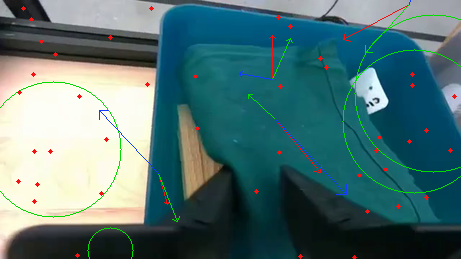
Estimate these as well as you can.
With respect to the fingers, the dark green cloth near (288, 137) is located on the right.
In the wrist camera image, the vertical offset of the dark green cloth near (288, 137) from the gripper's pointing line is 0.3 inches up.
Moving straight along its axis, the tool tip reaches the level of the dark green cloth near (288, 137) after 1.0 inches.
